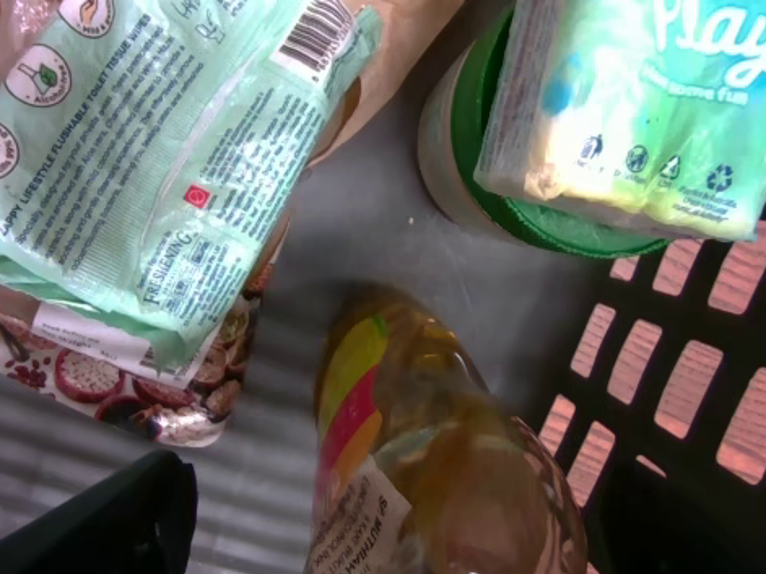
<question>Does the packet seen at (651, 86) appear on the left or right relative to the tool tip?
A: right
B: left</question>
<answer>A</answer>
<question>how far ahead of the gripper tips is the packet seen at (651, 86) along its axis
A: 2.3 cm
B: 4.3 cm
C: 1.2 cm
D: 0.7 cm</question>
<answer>A</answer>
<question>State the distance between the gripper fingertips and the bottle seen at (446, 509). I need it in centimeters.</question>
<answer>2.1 cm.</answer>
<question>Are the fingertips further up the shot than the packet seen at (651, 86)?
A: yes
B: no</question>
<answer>B</answer>
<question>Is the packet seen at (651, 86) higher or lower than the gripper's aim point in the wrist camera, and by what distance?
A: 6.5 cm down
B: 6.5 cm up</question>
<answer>B</answer>
